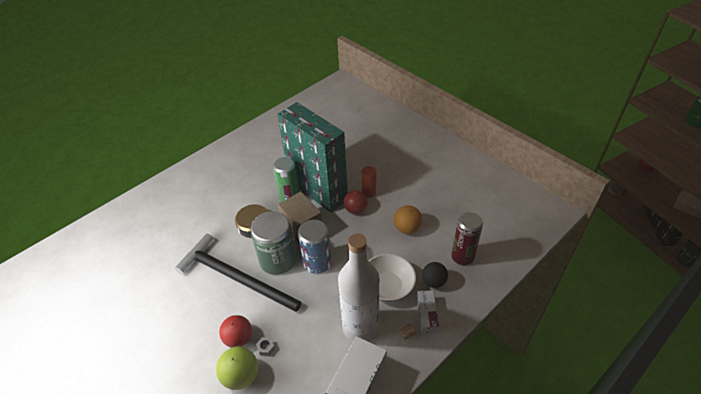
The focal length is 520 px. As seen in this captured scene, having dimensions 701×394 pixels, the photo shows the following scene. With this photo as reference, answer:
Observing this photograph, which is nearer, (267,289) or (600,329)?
(267,289)

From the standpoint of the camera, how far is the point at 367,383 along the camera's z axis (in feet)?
3.039

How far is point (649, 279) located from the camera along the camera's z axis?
2.046 metres

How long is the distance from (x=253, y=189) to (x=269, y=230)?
11.33 inches

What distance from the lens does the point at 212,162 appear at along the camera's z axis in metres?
1.431

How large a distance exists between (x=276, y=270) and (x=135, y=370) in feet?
1.136

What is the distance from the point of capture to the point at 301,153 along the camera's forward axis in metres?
1.224

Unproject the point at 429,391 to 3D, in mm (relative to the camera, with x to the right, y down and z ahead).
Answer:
(273, 673, 1776)

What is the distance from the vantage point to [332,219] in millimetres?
1278

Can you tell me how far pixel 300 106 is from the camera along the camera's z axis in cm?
121.6

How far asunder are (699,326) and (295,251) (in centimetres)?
163.2

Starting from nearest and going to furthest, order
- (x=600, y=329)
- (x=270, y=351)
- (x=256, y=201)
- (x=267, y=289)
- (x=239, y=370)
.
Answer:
(x=239, y=370), (x=270, y=351), (x=267, y=289), (x=256, y=201), (x=600, y=329)

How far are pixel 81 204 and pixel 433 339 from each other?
1.991 metres

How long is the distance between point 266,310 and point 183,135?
1840 mm

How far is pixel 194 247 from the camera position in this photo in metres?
1.202

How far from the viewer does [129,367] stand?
1037mm

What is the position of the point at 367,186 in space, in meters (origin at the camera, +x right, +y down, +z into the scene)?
(0.042, -0.025, 1.292)

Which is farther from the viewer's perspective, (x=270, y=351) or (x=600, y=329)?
(x=600, y=329)

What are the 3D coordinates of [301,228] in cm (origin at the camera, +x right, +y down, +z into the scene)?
(-10.5, 6.8, 110.7)

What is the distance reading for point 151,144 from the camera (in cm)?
268.1

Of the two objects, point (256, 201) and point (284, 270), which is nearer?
point (284, 270)

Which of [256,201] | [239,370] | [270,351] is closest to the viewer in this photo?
[239,370]

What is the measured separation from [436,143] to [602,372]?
3.462ft
